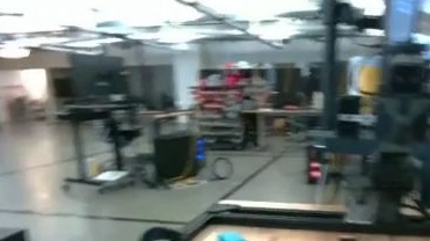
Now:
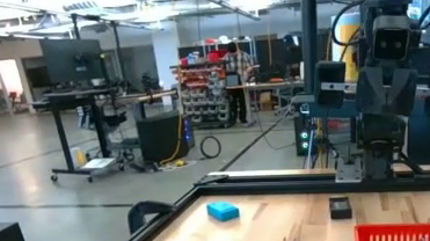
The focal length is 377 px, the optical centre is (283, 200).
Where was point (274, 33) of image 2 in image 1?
[292, 62]
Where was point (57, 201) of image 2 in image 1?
[66, 210]
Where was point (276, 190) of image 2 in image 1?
[286, 224]
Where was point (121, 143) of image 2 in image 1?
[134, 157]
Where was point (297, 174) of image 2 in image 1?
[308, 210]
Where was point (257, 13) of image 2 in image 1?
[281, 42]
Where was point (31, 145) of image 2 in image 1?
[48, 152]
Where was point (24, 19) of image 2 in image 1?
[56, 32]
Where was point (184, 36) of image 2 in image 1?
[206, 59]
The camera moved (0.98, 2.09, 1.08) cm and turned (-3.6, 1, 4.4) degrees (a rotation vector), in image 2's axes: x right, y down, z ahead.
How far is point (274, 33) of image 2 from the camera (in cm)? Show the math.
Match in image 1: (292, 62)
Lens distortion: small
Without the rotation = (292, 62) rotated by (3.6, -1, -4.4) degrees = (274, 34)
Parallax in y = 34 - 33 = 1 px, too small to triangulate
Depth by eye: about 472.5 cm
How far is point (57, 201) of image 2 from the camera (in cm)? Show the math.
Match in image 1: (66, 210)
Lens distortion: small
Without the rotation = (66, 210) rotated by (3.6, -1, -4.4) degrees = (58, 203)
Parallax in y = 203 - 201 = 2 px, too small to triangulate
Depth by eye: about 340.3 cm
